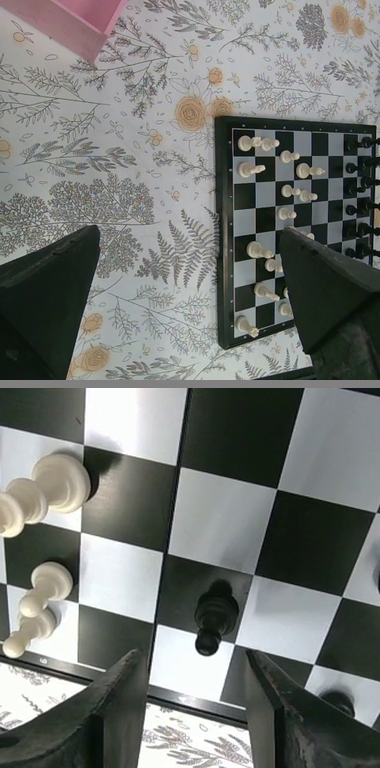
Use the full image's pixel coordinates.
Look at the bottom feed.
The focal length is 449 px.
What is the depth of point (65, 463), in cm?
14.5
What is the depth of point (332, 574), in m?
0.152
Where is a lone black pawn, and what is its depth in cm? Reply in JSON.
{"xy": [216, 617], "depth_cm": 16.1}
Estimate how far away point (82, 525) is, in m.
0.162
